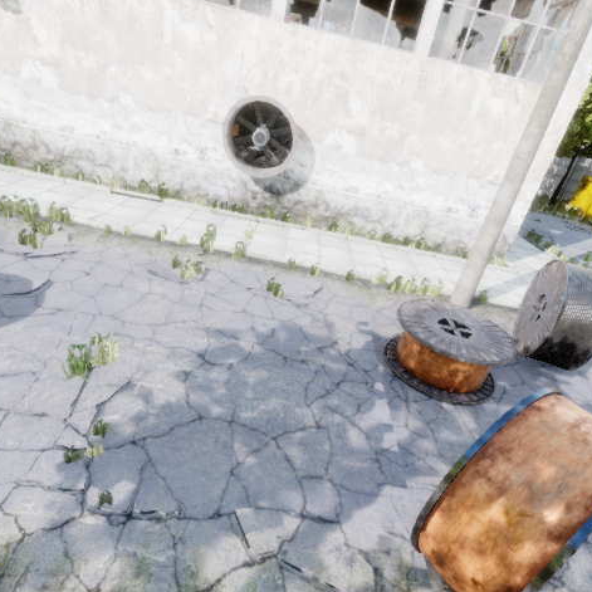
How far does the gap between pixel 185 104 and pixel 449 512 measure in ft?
41.9

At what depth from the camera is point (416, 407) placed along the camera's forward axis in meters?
6.22

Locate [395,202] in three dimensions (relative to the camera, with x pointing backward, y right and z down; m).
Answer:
(-13.48, 3.31, -3.04)

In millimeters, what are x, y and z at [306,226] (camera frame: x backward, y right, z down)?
(-13424, 350, -2238)

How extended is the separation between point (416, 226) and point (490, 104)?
4028 mm

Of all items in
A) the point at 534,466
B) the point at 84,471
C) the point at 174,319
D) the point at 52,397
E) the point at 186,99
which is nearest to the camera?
the point at 534,466

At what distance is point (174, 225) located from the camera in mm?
11451

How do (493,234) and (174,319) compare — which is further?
(493,234)

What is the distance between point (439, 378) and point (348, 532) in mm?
3280

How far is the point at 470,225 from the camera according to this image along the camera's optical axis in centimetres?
1371

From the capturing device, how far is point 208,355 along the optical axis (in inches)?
254

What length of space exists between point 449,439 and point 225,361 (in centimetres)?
359

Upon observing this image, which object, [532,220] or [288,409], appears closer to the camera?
[288,409]

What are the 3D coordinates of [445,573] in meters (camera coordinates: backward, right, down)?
(-3.25, 1.28, 2.37)

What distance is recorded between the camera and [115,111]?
12.6 meters

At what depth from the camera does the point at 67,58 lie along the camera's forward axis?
1211 centimetres

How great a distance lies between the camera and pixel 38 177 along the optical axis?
42.3ft

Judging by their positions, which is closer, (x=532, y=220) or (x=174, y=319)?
(x=174, y=319)

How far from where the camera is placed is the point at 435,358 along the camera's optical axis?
6.52 metres

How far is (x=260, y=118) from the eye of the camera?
12.8 meters

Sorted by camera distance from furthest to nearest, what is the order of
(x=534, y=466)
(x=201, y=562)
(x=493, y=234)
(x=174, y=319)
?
(x=493, y=234), (x=174, y=319), (x=201, y=562), (x=534, y=466)

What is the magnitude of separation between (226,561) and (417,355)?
438 cm

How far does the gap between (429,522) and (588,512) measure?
116 centimetres
